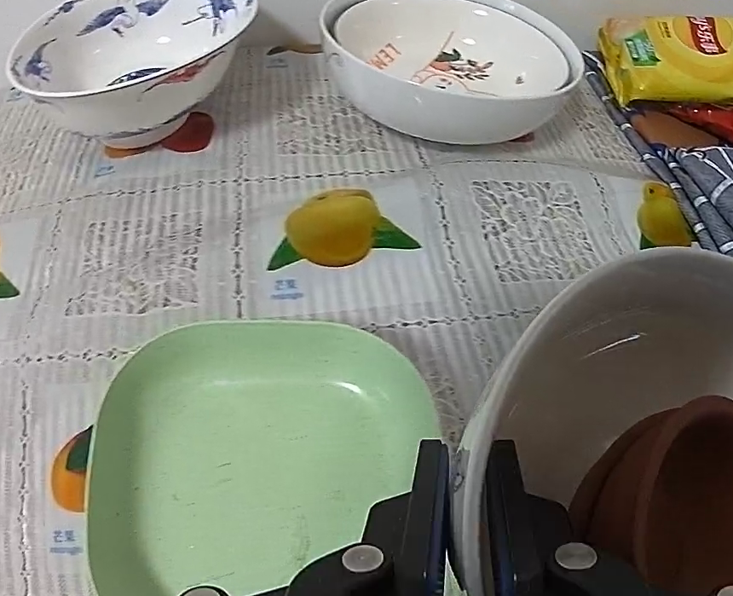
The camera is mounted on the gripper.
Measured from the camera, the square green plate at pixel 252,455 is 216 millimeters away.
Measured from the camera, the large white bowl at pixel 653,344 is 124 millimeters away.
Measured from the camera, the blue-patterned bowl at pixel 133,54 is 365 millimeters away.
